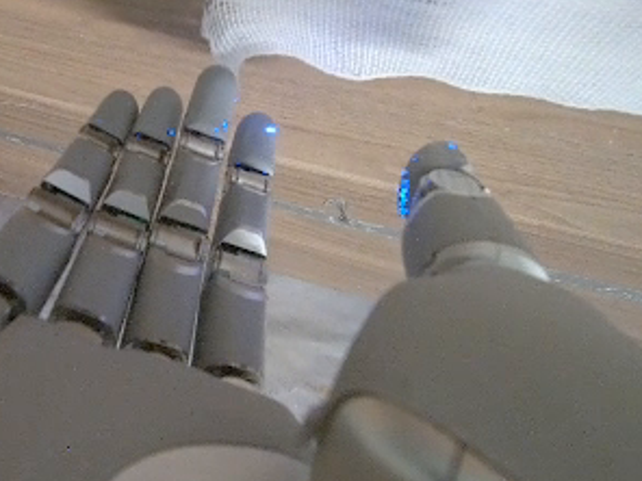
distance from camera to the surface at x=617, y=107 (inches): 7.6
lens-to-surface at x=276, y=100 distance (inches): 8.8
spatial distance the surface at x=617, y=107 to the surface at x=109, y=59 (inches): 7.7
